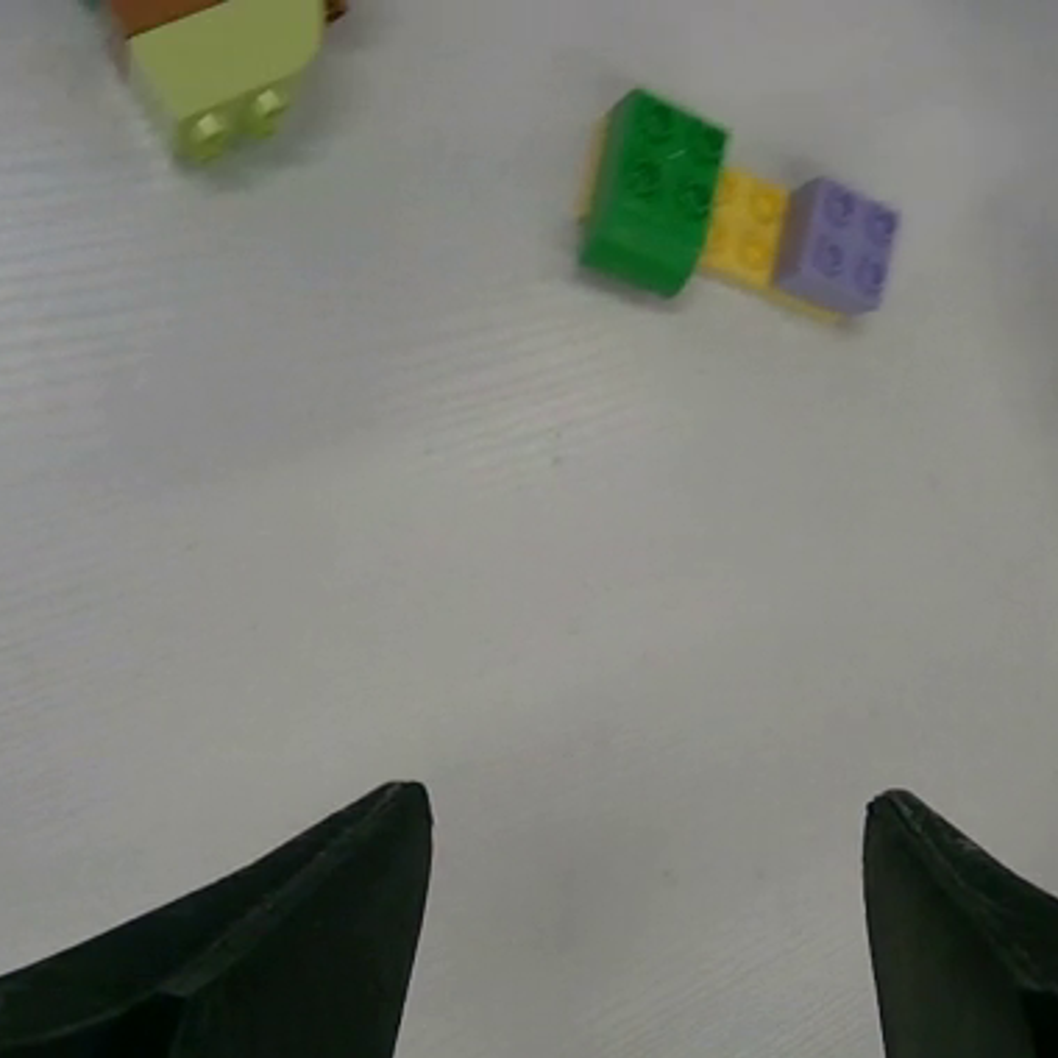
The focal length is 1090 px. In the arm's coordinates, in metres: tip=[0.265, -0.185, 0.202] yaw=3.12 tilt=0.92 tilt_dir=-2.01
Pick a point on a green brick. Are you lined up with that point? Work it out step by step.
Green brick: pixel (650, 210)
Going straight down, the gripper lands at: (359, 703)
Offset right in the image ≈ 0.075 m
Offset up in the image ≈ 0.139 m
Image right, in the arm's axes = (cos(yaw), sin(yaw)) = (cos(3.12), sin(3.12)) = (-1.000, 0.022)
Image up, in the arm's axes = (-sin(yaw), cos(yaw)) = (-0.022, -1.000)
Move = offset right × image right + offset up × image up = 0.075 × (-1.000, 0.022) + 0.139 × (-0.022, -1.000) = (-0.078, -0.137) m
Target = tip + move = (0.265, -0.185) + (-0.078, -0.137) = (0.187, -0.322) m
Distance to move = √((-0.078)² + (-0.137)²) = 0.158 m
Lined up (within 0.02 m)? 0.158 ≥ 0.02, so no
